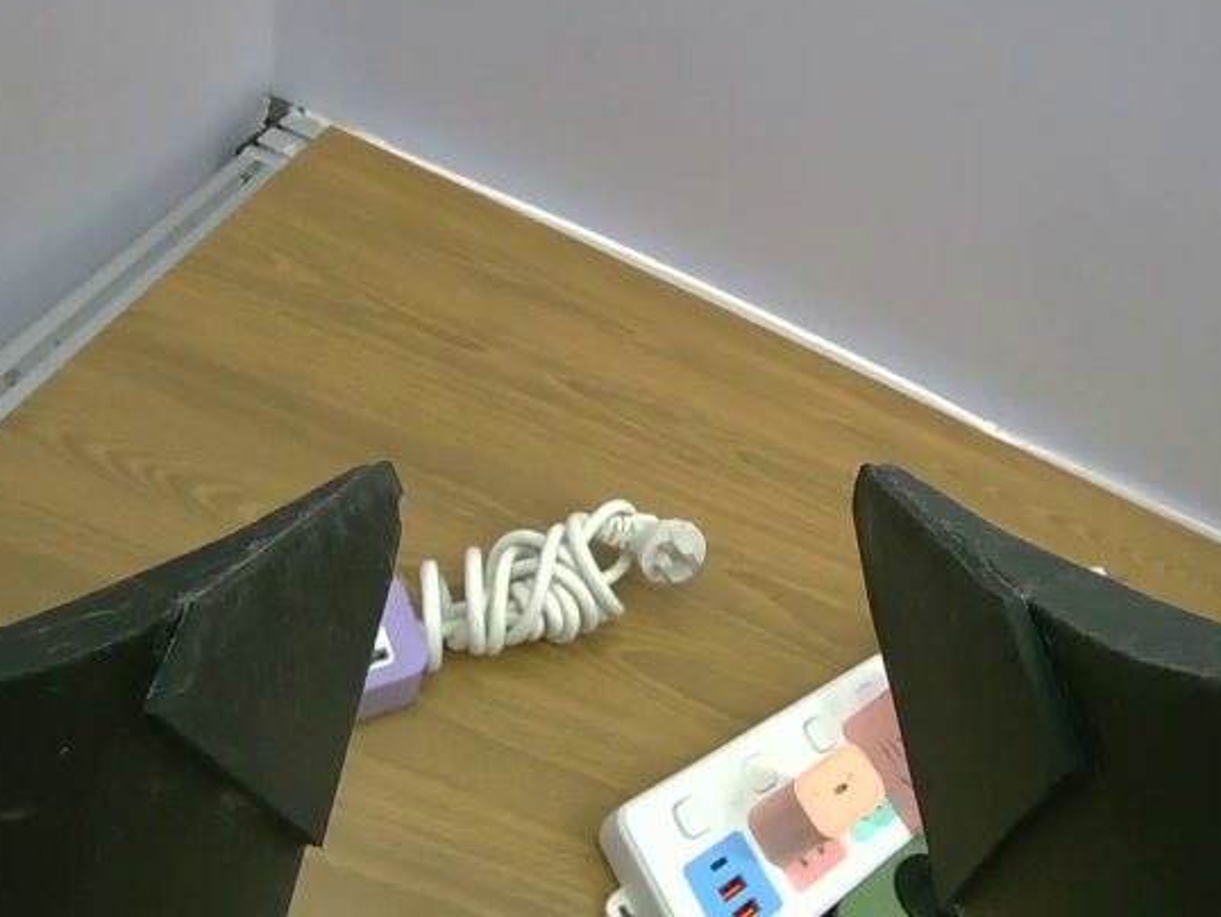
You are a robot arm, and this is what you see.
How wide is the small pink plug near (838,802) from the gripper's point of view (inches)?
1.0 inches.
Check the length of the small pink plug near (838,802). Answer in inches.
2.3 inches.
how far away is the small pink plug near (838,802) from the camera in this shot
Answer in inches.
14.2 inches.
